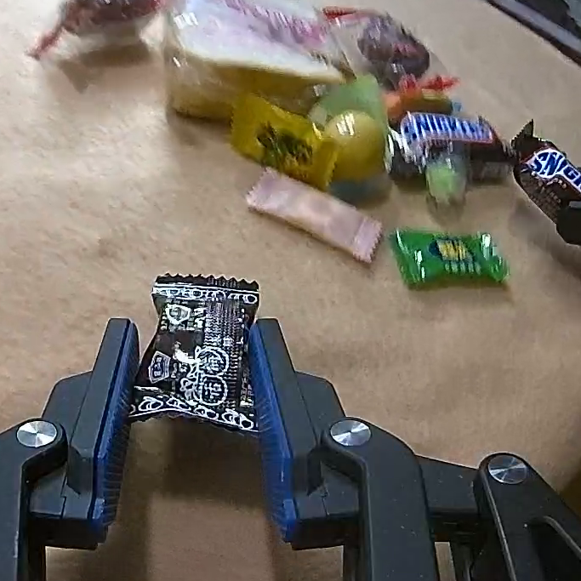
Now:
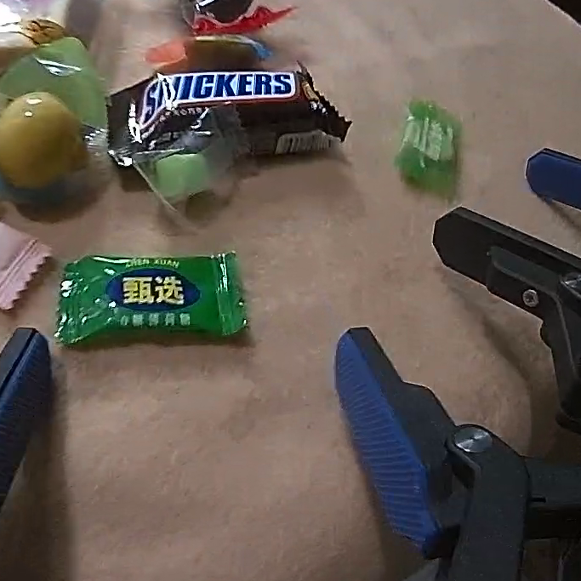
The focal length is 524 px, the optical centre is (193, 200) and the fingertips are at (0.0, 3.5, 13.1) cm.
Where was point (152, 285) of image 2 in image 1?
[453, 248]
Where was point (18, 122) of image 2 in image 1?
[362, 130]
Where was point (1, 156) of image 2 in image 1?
[347, 153]
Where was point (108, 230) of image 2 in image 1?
[404, 216]
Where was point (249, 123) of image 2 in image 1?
[471, 155]
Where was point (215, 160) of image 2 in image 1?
[462, 176]
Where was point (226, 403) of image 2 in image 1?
[508, 322]
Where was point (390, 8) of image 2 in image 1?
[499, 81]
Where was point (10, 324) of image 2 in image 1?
[368, 273]
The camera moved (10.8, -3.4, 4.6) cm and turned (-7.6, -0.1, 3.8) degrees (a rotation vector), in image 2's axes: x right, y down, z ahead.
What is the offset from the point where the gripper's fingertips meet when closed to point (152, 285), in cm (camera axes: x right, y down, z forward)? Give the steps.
In image 1: (453, 248)
Lens distortion: too large to triangulate
Depth by eye ~ 13.1 cm
Right of the camera = (x - centre x) * depth / focal length = (152 - 193) * 13.1 / 524 = -1.0 cm
Down from the camera = (y - centre y) * depth / focal length = (285 - 200) * 13.1 / 524 = 2.1 cm
From the fingertips = (right, down, depth) - fingertips = (-1.0, 2.1, 13.1) - (0.0, 3.5, 13.1) = (-1.0, -1.4, 0.0) cm
Would closing now pinch that exact spot? maybe
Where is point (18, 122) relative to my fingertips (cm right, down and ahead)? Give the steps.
In image 1: (362, 130)
Lens distortion: small
Without the rotation = (362, 130) rotated by (7.6, 0.1, -3.8) degrees = (360, 46)
Parallax in x = 360 - 18 = 342 px
Pixels from centre = 360 - 193 = 167 px
Depth = (focal length * move right - pixels from centre * move ahead) / parallax = (524 * 10.8 - 167 * 4.6) / 342 = (5659.2 - 768.2) / 342 = 4891 / 342 = 14.3 cm
Right of the camera ~ -5.0 cm
Down from the camera ~ -2.2 cm
From the fingertips = (right, down, depth) - fingertips = (-5.0, -2.2, 14.3) - (0.0, 3.5, 13.1) = (-5.0, -5.7, 1.2) cm
Would closing now pinch that exact spot? no
